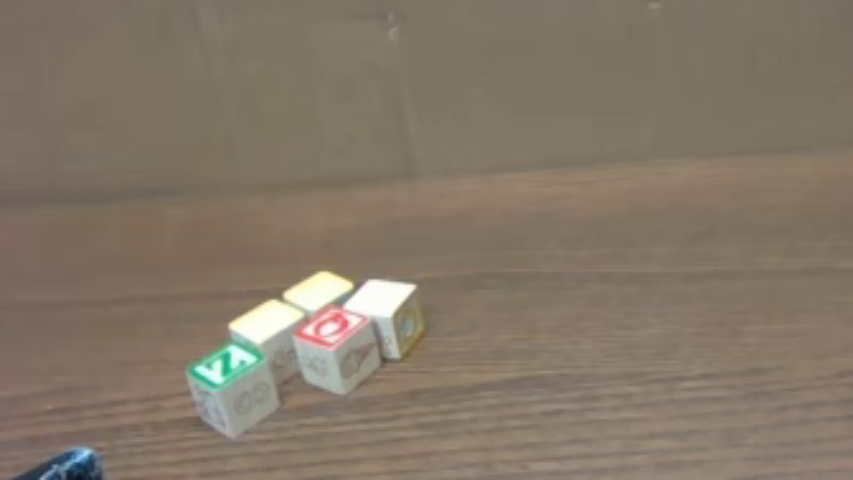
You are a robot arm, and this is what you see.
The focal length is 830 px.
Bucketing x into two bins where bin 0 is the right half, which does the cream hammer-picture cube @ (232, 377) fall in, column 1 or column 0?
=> Column 1
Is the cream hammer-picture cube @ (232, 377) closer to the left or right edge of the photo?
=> Left
